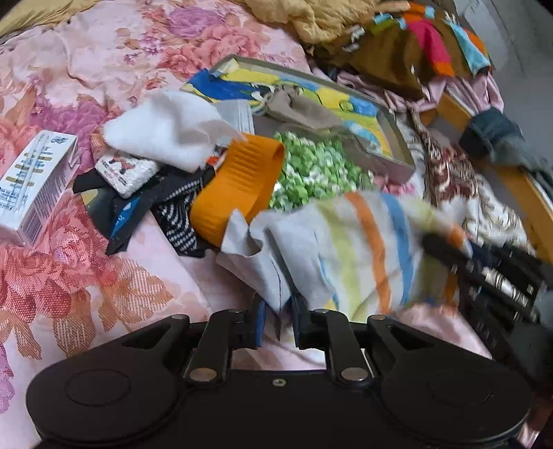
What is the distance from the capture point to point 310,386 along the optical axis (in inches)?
2.25

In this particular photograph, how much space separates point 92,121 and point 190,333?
274 mm

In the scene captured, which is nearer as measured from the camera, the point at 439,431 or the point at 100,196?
the point at 439,431

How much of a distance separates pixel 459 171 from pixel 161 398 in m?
0.518

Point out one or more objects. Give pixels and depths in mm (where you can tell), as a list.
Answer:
- orange band [238,186]
- white cloth [166,131]: 165 mm
- grey cloth [255,259]: 148 mm
- white carton [31,186]

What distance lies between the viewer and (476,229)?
0.320 meters

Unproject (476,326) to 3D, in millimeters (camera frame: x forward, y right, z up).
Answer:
(120, 123, -55)

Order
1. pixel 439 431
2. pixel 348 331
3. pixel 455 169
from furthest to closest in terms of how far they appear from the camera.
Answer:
pixel 455 169
pixel 348 331
pixel 439 431

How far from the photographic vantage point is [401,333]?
0.268 feet

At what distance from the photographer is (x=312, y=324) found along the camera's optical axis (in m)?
0.102

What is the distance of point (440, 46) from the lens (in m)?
0.409

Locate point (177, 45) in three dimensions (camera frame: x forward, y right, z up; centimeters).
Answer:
(40.1, -21.6, 41.1)

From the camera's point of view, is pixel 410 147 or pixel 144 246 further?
pixel 410 147

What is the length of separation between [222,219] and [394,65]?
0.567 meters

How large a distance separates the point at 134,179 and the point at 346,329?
168 millimetres

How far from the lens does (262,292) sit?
0.479 ft

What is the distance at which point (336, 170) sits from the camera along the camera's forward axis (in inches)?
10.93

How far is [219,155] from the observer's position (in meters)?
0.208
